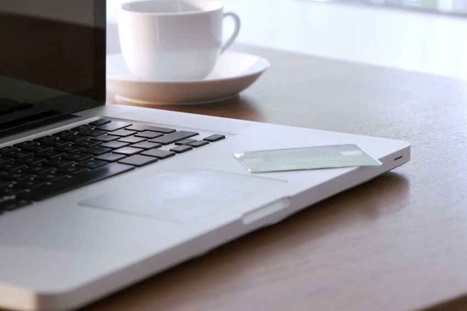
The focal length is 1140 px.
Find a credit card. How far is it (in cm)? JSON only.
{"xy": [306, 159], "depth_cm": 68.9}
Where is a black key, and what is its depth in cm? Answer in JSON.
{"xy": [75, 182], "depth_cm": 65.7}
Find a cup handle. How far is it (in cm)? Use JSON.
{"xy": [233, 33], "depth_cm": 101.0}
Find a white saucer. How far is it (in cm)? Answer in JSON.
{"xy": [188, 90], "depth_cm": 90.7}
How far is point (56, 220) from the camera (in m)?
0.61
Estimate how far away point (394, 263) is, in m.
0.60
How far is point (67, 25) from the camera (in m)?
0.81
